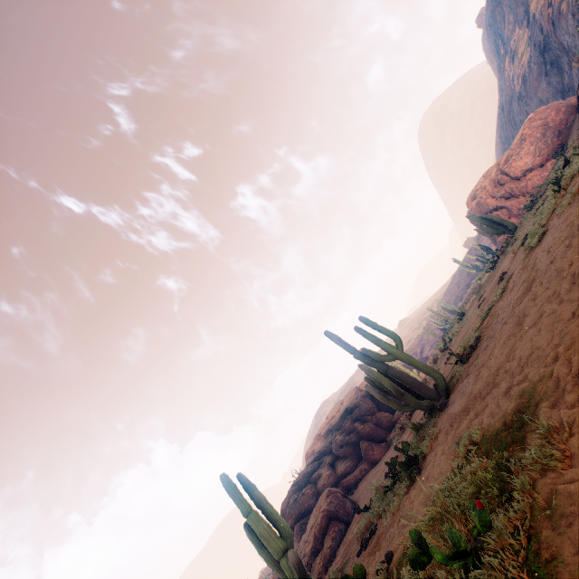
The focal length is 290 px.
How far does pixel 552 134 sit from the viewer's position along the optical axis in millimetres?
21281

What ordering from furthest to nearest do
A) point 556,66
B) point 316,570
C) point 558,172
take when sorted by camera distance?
point 556,66 > point 558,172 > point 316,570

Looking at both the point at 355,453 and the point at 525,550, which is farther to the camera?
the point at 355,453

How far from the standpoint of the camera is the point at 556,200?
838 cm

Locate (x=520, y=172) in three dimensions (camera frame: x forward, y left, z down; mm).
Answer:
(23125, -18464, -9358)

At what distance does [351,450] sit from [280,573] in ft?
40.6

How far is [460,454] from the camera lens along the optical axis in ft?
11.3

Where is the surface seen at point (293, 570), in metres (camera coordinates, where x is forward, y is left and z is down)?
(6.25, -0.09, 6.06)

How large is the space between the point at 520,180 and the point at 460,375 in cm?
2427

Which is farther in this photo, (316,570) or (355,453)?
(355,453)

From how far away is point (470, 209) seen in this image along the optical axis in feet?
92.6

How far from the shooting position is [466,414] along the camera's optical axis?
15.0 ft

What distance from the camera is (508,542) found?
67.7 inches

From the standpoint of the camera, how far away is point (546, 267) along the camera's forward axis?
5.15m

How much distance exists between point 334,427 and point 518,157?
25.3m

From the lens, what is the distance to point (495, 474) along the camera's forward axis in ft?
7.03

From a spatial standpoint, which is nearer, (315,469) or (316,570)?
(316,570)

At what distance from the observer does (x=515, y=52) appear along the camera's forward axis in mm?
47875

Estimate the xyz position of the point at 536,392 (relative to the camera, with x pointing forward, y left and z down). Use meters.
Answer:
(2.59, -2.20, 0.92)

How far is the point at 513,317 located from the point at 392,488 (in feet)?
16.3

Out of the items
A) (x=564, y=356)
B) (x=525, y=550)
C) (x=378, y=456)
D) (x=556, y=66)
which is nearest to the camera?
(x=525, y=550)

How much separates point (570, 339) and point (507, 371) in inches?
55.3

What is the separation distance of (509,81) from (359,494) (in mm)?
67917
